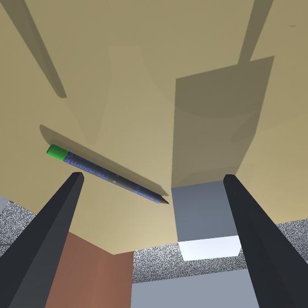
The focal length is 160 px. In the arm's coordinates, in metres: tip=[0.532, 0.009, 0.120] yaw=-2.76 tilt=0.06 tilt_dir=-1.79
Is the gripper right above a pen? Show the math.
Pen: pixel (103, 173)
Going straight down, the gripper lands at: (153, 152)
Error right in the image ≈ -0.043 m
Error up in the image ≈ -0.017 m
Image right, in the arm's axes = (cos(yaw), sin(yaw)) = (cos(-2.76), sin(-2.76)) = (-0.928, -0.372)
Image up, in the arm's axes = (-sin(yaw), cos(yaw)) = (0.372, -0.928)
Move = error right × image right + error up × image up = -0.043 × (-0.928, -0.372) + (-0.017) × (0.372, -0.928) = (0.034, 0.032) m
New position = tip + move = (0.532, 0.009) + (0.034, 0.032) = (0.566, 0.041) m
Length of the move = √(0.034² + 0.032²) = 0.047 m
Lined up (within 0.02 m)? 0.047 ≥ 0.02, so no
